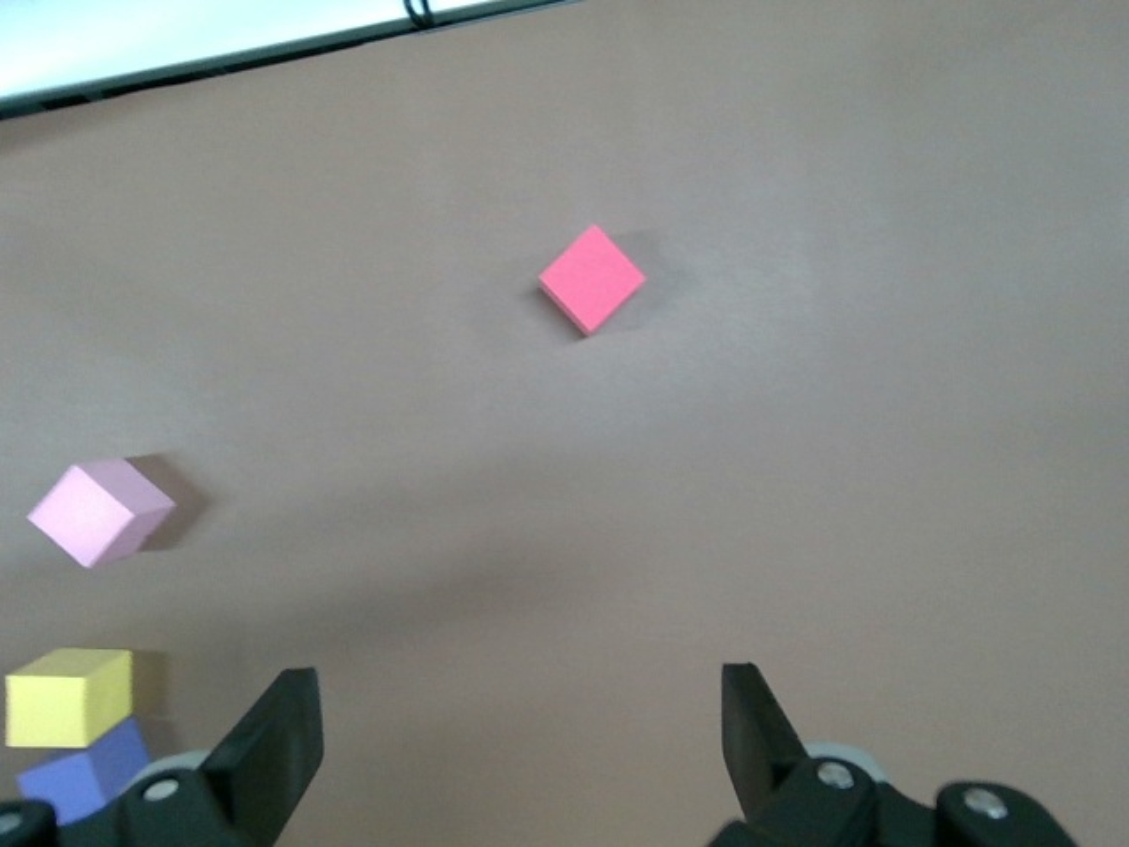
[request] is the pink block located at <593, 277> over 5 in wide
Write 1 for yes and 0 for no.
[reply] 0
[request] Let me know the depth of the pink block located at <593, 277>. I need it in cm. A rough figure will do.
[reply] ~53 cm.
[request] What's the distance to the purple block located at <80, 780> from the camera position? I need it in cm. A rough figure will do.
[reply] ~55 cm.
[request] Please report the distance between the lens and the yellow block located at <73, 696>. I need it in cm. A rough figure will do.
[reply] ~55 cm.
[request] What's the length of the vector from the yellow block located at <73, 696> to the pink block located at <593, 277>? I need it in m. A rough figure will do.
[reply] ~0.54 m.
